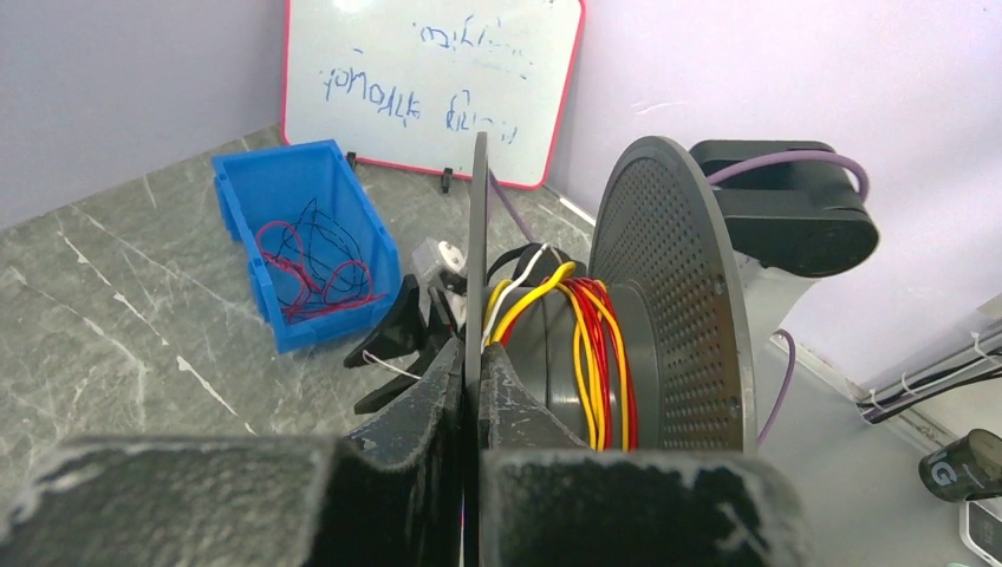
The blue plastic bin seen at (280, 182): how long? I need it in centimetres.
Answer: I'd say 25.3 cm.
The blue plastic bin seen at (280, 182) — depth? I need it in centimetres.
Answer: 66.8 cm or so.
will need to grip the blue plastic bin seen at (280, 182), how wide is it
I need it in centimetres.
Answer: About 15.4 cm across.
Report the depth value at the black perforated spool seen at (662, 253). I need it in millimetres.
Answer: Maybe 177 mm.
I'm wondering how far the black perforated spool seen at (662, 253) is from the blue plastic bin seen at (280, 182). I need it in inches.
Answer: Roughly 24.1 in in a straight line.
